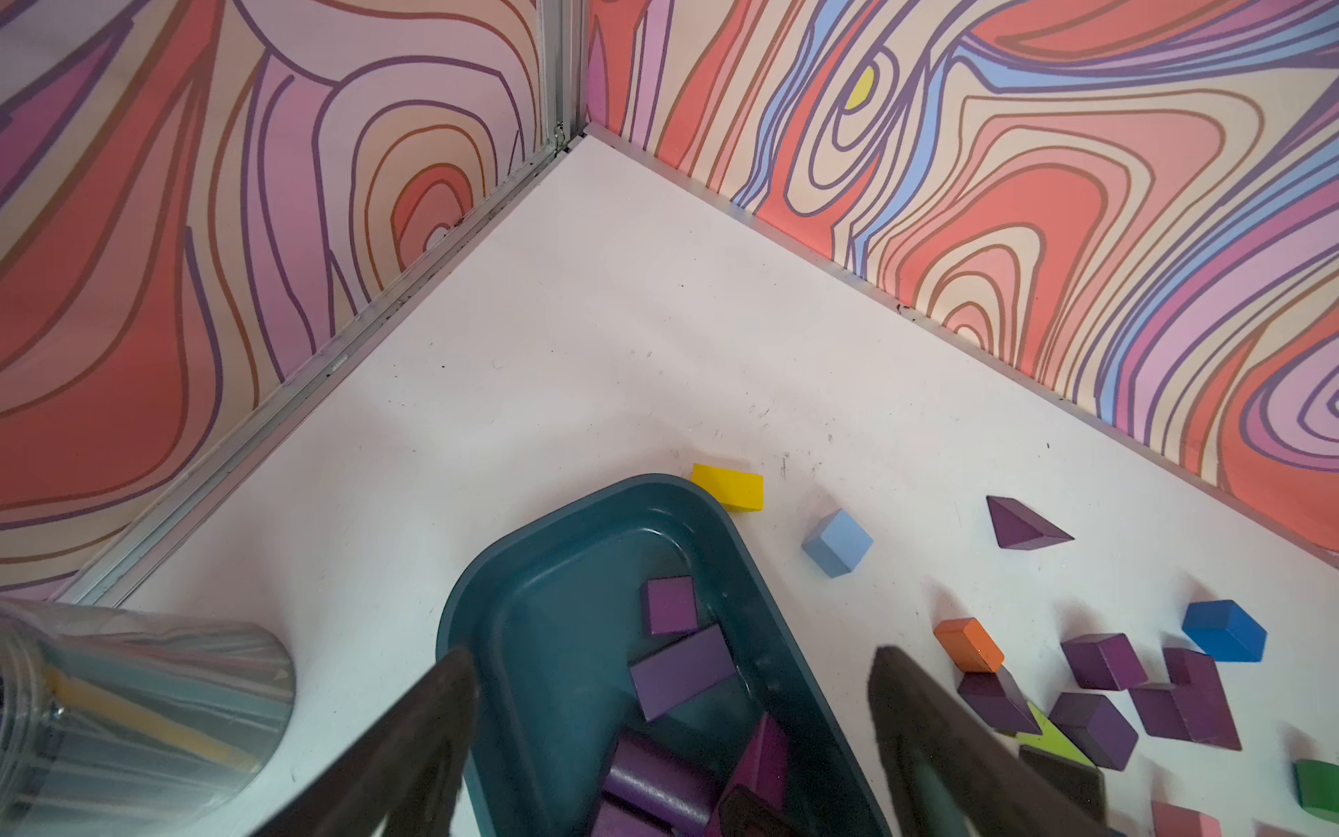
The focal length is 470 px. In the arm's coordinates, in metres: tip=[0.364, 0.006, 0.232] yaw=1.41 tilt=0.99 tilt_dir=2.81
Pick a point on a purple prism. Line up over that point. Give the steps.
Purple prism: pixel (694, 664)
Spot straight below the gripper: (583, 681)
Error right in the image ~ 0.064 m
Error up in the image ~ 0.008 m
Image right, in the arm's axes = (cos(yaw), sin(yaw)) = (cos(1.41), sin(1.41)) = (0.160, 0.987)
Image up, in the arm's axes = (-sin(yaw), cos(yaw)) = (-0.987, 0.160)
Move = error right * image right + error up * image up = 0.064 * (0.160, 0.987) + 0.008 * (-0.987, 0.160) = (0.002, 0.064) m
Goal = tip + move = (0.364, 0.006) + (0.002, 0.064) = (0.366, 0.070) m
Length of the move = sqrt(0.002**2 + 0.064**2) = 0.064 m
Lined up before moving (within 0.02 m)? 0.064 >= 0.02, so no
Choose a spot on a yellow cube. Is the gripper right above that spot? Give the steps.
Yellow cube: pixel (736, 489)
Spot straight below the gripper: (583, 681)
Error right in the image ~ 0.097 m
Error up in the image ~ 0.114 m
Image right, in the arm's axes = (cos(yaw), sin(yaw)) = (cos(1.41), sin(1.41)) = (0.160, 0.987)
Image up, in the arm's axes = (-sin(yaw), cos(yaw)) = (-0.987, 0.160)
Move = error right * image right + error up * image up = 0.097 * (0.160, 0.987) + 0.114 * (-0.987, 0.160) = (-0.097, 0.114) m
Goal = tip + move = (0.364, 0.006) + (-0.097, 0.114) = (0.267, 0.120) m
Length of the move = sqrt((-0.097)**2 + 0.114**2) = 0.150 m
Lined up (within 0.02 m)? 0.150 >= 0.02, so no
